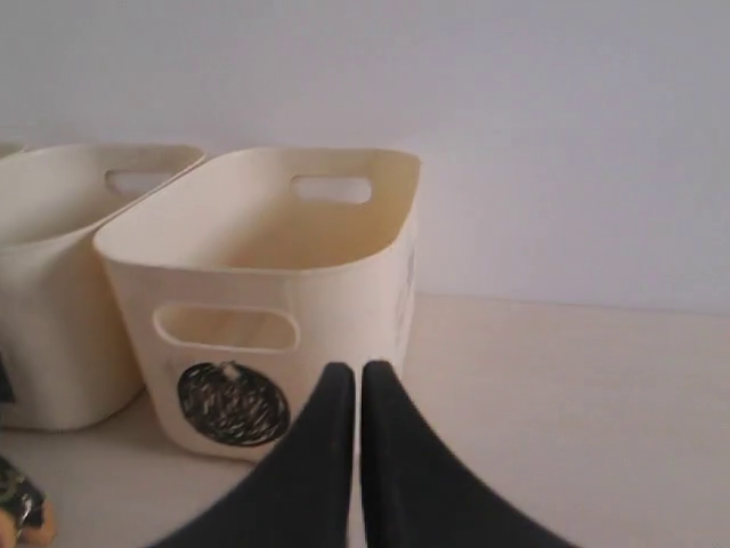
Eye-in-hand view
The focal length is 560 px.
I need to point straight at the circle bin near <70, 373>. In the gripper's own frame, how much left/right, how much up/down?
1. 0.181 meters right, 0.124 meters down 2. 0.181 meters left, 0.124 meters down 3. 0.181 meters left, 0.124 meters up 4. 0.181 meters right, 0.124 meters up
2
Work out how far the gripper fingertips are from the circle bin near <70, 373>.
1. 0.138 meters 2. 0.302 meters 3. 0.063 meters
2
